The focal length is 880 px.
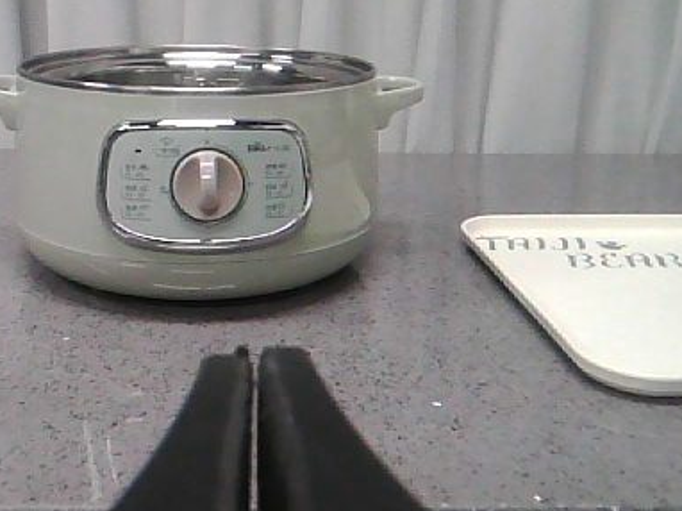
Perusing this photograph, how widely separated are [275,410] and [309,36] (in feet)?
2.780

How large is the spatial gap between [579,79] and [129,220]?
0.632 metres

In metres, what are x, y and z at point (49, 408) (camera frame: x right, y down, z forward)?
(-0.136, 0.071, 0.405)

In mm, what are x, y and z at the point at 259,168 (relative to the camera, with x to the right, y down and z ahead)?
(-44, -47, 478)

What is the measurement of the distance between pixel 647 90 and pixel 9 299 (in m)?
0.735

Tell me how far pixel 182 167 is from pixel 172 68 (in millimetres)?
230

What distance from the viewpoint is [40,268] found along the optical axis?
57.1 cm

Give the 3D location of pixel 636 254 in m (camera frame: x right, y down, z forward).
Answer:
(0.203, -0.002, 0.642)

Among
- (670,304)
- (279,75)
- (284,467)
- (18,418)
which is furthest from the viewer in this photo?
(279,75)

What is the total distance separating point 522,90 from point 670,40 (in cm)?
16.2

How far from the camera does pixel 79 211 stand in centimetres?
48.7

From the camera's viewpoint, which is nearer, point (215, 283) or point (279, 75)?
point (215, 283)

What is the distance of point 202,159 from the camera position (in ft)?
1.520

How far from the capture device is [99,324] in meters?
0.495

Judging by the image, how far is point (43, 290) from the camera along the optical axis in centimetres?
53.7

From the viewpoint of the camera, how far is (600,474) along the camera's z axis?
1.268ft

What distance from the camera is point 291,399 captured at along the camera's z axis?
0.331 ft

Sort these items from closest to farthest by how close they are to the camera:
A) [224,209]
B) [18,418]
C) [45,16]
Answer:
[18,418] → [224,209] → [45,16]

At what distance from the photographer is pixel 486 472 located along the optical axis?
0.382 m

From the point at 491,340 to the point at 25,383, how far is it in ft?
0.817

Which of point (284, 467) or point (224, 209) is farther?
point (224, 209)

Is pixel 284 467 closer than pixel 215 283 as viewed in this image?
Yes

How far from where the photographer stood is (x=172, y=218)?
0.471 m
